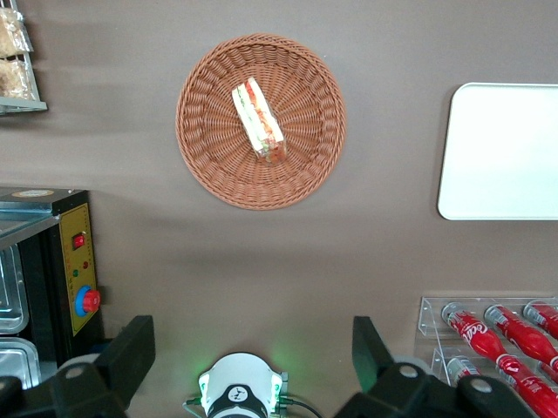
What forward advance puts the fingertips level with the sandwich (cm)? roughly 40 centimetres
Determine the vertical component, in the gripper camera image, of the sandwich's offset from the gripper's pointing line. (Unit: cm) up by 14 centimetres
